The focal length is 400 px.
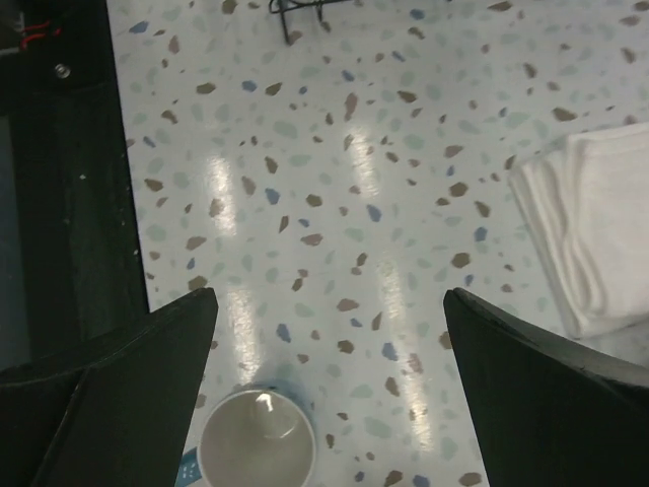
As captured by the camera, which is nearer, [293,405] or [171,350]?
[171,350]

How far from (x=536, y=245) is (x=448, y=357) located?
0.14 metres

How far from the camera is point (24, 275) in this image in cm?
38.4

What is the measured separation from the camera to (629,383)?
0.06 m

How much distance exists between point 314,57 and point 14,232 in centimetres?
35.1

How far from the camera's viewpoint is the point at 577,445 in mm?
69

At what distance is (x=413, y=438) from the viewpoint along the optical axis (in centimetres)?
37.0

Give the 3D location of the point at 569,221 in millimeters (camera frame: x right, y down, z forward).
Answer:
(218, -26, 364)

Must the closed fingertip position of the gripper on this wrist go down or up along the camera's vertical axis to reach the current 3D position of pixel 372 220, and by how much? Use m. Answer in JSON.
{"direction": "up", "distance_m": 0.047}

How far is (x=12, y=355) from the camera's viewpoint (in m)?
0.37

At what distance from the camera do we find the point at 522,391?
89 mm

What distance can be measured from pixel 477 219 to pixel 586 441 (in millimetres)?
351

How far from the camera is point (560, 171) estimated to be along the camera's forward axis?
370 millimetres

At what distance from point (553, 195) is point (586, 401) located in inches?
14.02

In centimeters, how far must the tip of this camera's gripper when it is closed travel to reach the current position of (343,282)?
24.0

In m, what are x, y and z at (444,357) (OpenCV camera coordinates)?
(0.107, 0.103, 0.379)

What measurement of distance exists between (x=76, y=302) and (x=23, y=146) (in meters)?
0.17

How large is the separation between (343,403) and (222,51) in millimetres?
380

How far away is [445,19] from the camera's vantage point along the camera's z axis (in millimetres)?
425

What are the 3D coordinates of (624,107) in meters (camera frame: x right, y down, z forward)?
(0.305, -0.149, 0.411)

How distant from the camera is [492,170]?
1.322 ft

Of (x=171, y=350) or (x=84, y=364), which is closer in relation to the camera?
(x=84, y=364)

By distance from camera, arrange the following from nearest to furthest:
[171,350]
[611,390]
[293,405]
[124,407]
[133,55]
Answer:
[611,390] < [124,407] < [171,350] < [293,405] < [133,55]

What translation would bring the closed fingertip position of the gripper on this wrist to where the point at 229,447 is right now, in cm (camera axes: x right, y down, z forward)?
(-7.8, 13.4, 15.5)

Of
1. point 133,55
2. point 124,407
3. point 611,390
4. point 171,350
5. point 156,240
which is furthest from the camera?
point 133,55

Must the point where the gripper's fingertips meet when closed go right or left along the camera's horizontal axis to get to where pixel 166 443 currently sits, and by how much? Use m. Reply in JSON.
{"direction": "left", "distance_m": 0.043}
